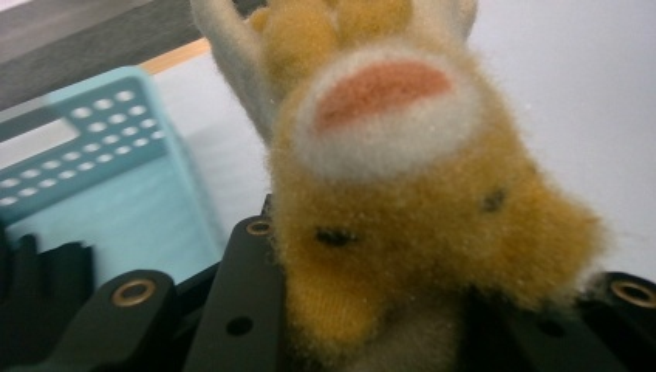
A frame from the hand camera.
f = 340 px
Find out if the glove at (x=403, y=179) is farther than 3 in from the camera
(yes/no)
No

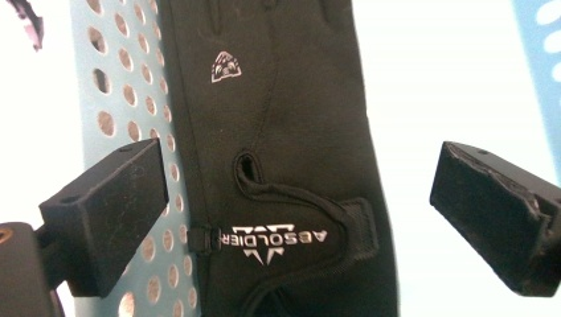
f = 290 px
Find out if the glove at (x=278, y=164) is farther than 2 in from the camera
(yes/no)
Yes

